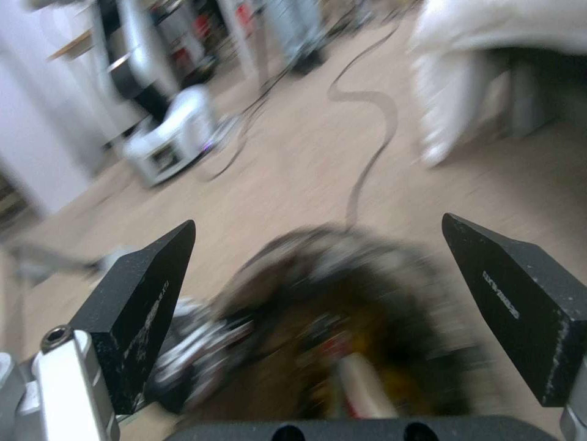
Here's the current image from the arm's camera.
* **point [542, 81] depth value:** 29 inches
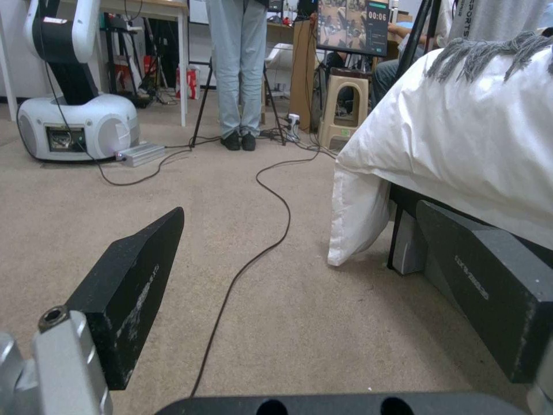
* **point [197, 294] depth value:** 31 inches
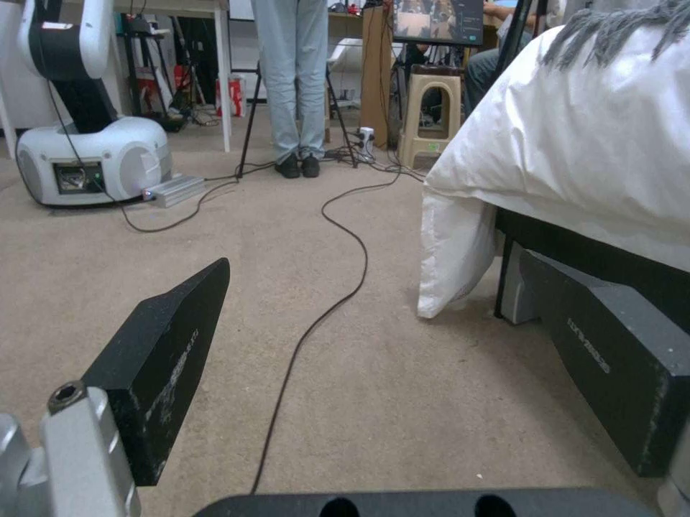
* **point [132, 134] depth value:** 59 inches
